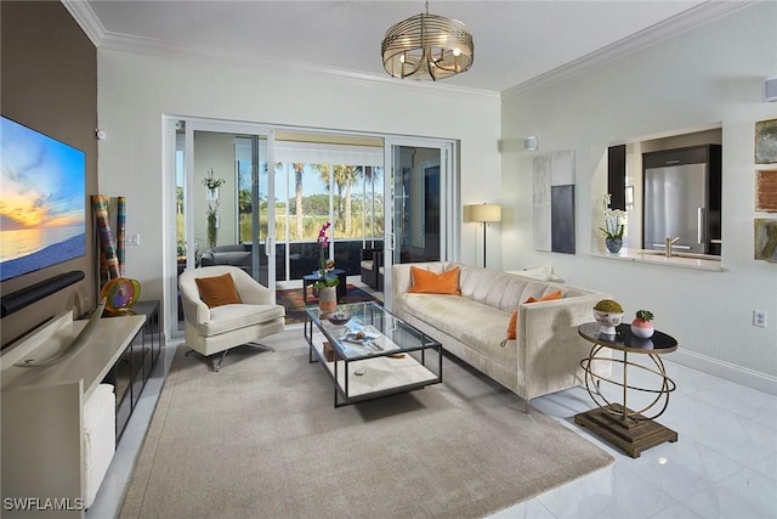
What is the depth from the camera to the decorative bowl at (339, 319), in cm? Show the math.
Edge pixels: (327, 317), (351, 317)
Real size across the view ≈ 20.2 cm
Apparent size = 351 − 327 = 24 px
Focal length ≈ 410 px
Depth = focal length × real size ÷ apparent size = 410 × 20.2 ÷ 24 = 345.1 cm
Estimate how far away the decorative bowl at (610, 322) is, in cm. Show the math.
Edge pixels: (593, 312), (623, 313)
Real size across the view ≈ 18.3 cm
Apparent size = √((623 − 593)² + (313 − 312)²) = 30 px
Depth = focal length × real size ÷ apparent size = 410 × 18.3 ÷ 30 = 250.1 cm
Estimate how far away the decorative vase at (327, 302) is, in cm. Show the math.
Edge pixels: (327, 286), (327, 313)
Real size across the view ≈ 24.7 cm
Apparent size = 313 − 286 = 27 px
Depth = focal length × real size ÷ apparent size = 410 × 24.7 ÷ 27 = 375.1 cm
